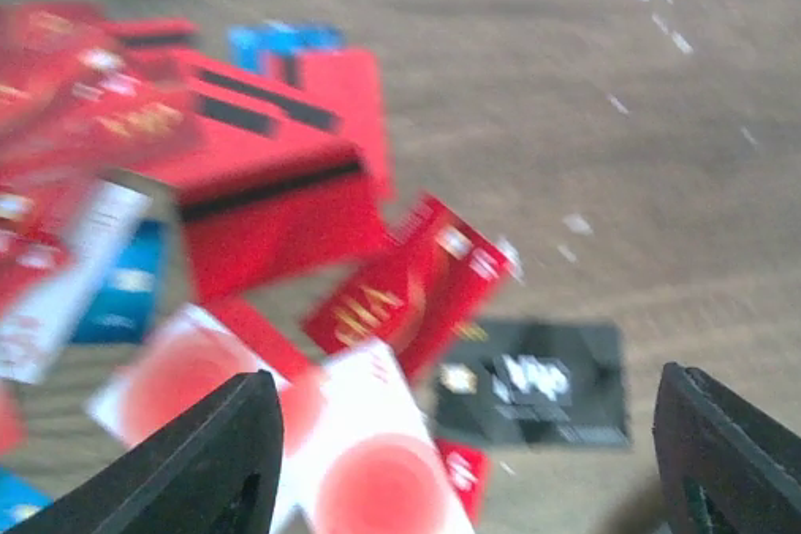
1. Work out how far left or right the black VIP card at <520, 382> is from the claw. In millimetres, please.
Laterally, the black VIP card at <520, 382> lies away from the gripper tips by 23 millimeters to the right.
2. Tell me the along-axis distance from the gripper's tips to the black VIP card at <520, 382>. In millimetres, please.
The along-axis distance from the fingertips to the black VIP card at <520, 382> works out to 135 millimeters.
